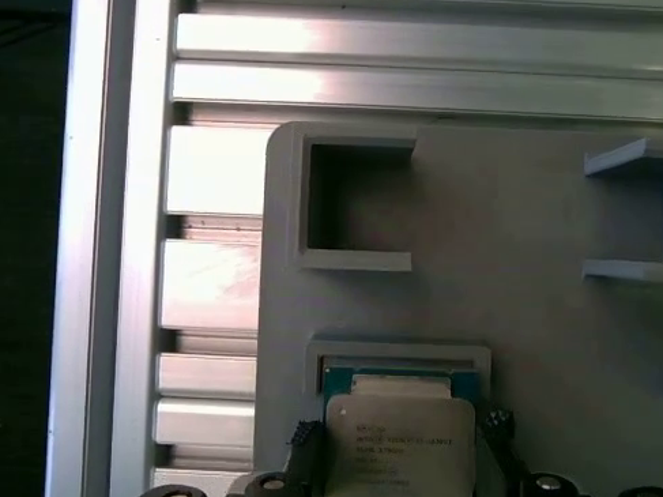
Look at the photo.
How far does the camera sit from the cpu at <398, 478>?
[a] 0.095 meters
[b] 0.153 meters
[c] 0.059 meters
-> [b]
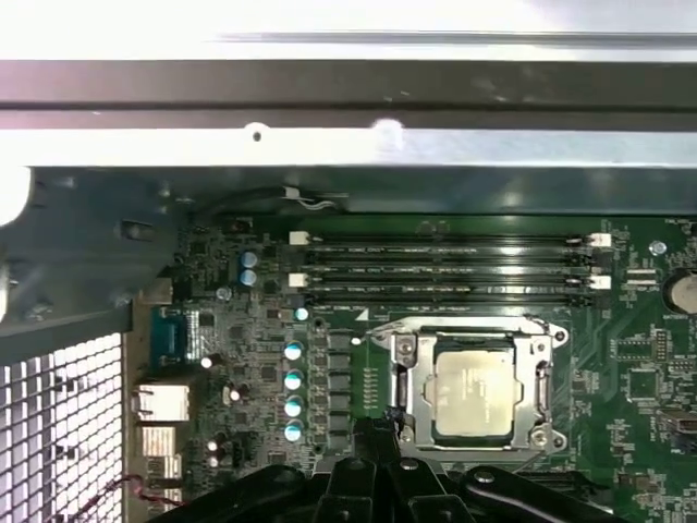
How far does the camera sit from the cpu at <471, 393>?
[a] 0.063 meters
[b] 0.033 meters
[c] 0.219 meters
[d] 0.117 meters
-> [c]
